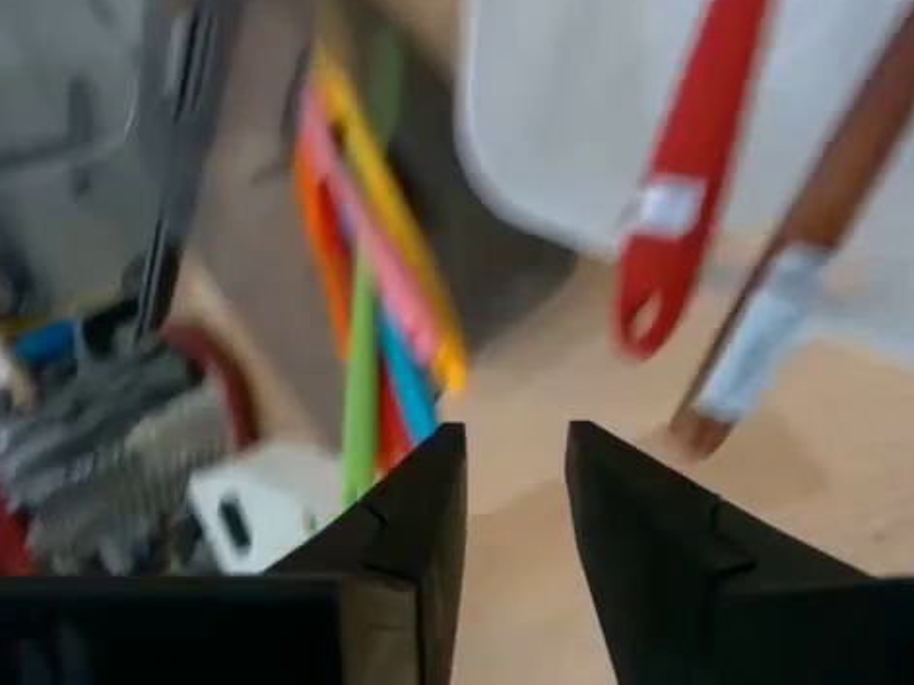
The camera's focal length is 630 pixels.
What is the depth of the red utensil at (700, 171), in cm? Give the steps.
Actual size ≈ 1.6 cm
Edge pixels: (652, 156), (728, 180)
Size in the image = sqrt((728 - 652)^2 + (180 - 156)^2) = 80 px
Depth = focal length * actual size / size in the image = 630 * 1.6 / 80 = 12.6 cm
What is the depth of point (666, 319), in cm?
13.7
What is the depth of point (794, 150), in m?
0.19
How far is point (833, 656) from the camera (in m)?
0.04
